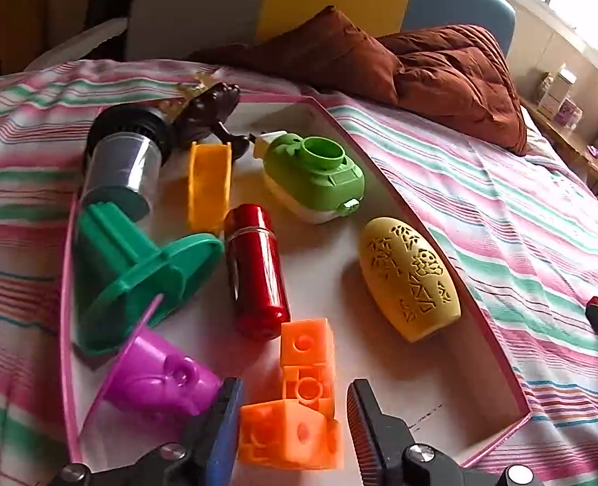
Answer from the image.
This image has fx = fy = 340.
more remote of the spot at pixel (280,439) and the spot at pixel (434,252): the spot at pixel (434,252)
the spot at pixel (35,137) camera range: 24.5 cm
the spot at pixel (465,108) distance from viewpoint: 42.5 cm
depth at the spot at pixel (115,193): 15.3 cm
